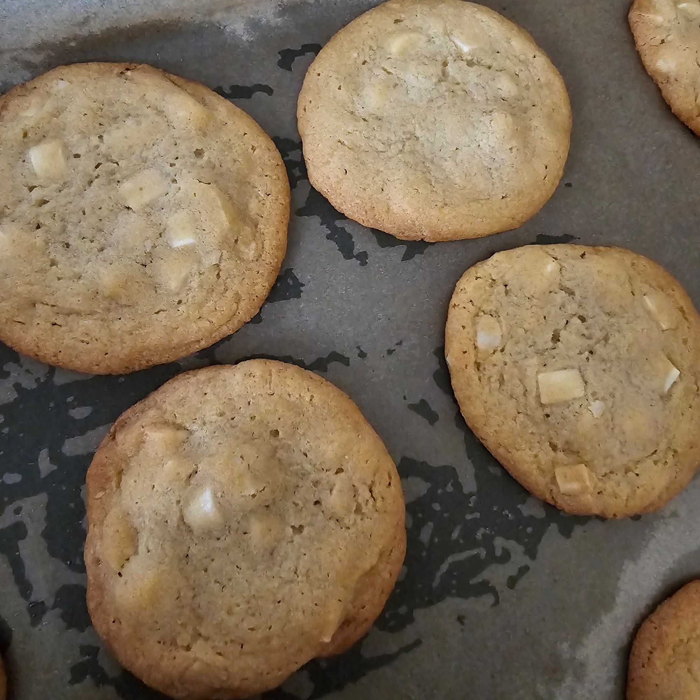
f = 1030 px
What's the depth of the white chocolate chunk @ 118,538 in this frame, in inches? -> The estimated depth of the white chocolate chunk @ 118,538 from the camera is 10.6 inches.
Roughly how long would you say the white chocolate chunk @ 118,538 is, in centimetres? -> At its longest, the white chocolate chunk @ 118,538 measures roughly 1.7 centimetres.
